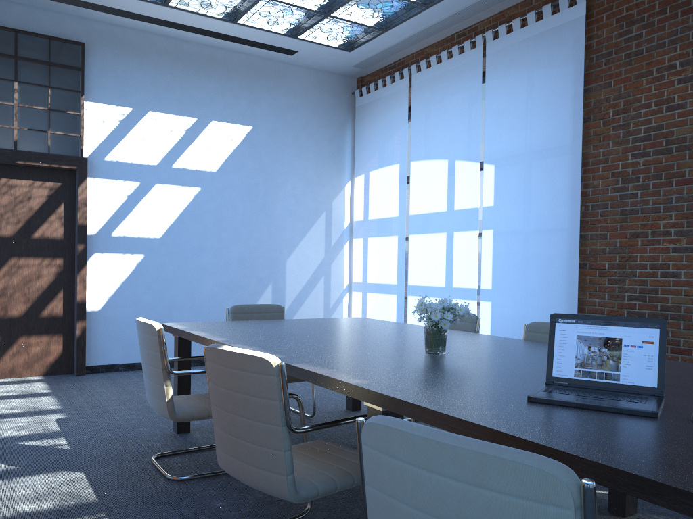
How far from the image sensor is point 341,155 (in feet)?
28.0

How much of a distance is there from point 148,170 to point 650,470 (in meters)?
6.76

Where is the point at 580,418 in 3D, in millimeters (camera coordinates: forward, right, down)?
(1780, 694, 402)

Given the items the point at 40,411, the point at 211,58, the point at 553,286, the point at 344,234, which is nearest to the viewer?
the point at 40,411

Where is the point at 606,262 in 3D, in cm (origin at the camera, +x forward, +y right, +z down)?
(523, 226, -18)

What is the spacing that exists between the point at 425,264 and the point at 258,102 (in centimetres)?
306

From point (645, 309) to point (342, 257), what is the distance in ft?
14.7

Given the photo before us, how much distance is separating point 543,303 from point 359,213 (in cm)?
340

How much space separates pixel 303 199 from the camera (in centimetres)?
822

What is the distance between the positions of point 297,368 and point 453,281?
14.5 feet

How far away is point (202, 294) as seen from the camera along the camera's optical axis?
295 inches

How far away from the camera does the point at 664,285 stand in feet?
15.7

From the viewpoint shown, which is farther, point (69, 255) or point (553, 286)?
point (69, 255)

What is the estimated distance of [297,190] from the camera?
26.8 feet

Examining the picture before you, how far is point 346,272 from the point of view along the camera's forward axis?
8623 millimetres

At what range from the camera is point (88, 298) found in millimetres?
6807

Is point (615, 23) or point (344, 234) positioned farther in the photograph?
point (344, 234)

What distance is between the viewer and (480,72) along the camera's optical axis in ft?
21.1

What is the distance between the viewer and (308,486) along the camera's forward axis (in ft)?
7.65

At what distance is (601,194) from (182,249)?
4.76m

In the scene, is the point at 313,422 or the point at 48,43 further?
the point at 48,43

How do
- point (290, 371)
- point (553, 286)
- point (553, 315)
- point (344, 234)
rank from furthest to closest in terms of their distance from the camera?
point (344, 234) > point (553, 286) > point (290, 371) > point (553, 315)

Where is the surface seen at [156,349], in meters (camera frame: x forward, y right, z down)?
(3.40, -1.08, 0.37)
